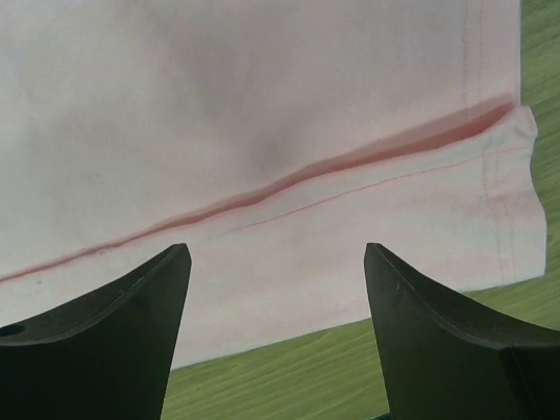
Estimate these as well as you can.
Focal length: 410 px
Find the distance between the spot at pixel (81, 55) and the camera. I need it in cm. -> 17.2 centimetres
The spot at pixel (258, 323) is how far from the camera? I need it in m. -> 0.260 metres
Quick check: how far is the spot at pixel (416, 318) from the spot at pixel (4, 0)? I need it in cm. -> 18.8 centimetres
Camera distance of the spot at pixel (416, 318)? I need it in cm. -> 8.7 centimetres
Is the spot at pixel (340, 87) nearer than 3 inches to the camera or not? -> no
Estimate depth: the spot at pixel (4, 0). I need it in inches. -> 6.3 inches
